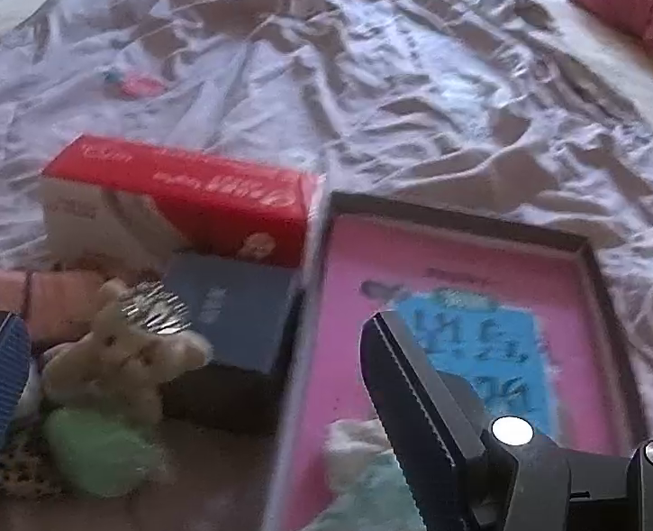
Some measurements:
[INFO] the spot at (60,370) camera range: 249 mm
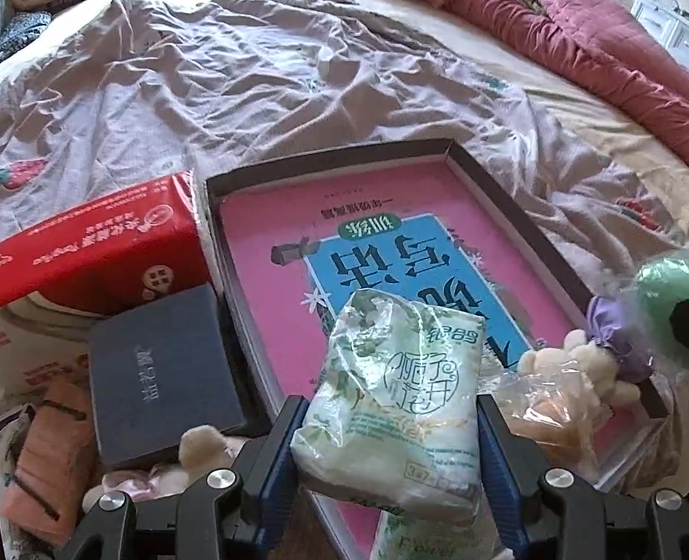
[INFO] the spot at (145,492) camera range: 128 mm
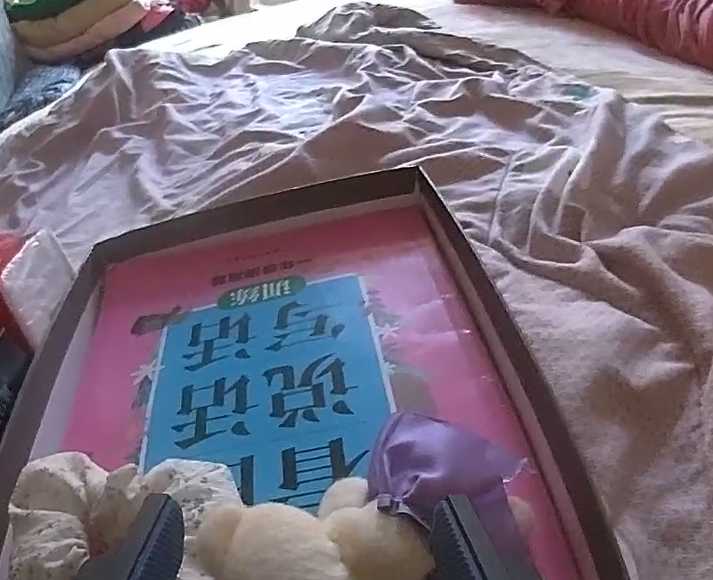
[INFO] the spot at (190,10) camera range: 2073 mm
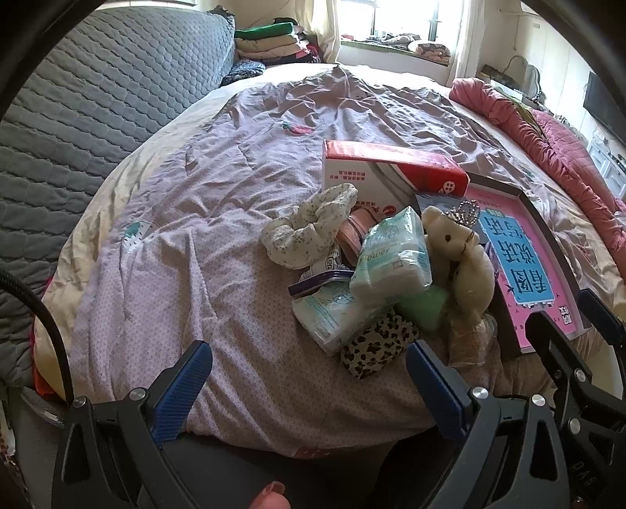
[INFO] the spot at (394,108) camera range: 573 mm
